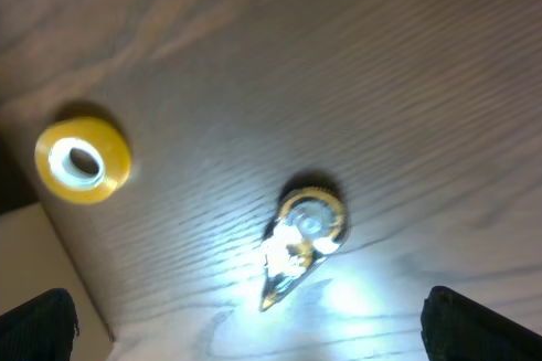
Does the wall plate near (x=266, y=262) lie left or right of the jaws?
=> I can't tell, because I don't see any wall plate.
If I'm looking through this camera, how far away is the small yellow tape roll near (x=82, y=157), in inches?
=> That's 9.6 inches.
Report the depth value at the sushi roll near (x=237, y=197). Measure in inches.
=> No sushi roll in view, so I can't say.
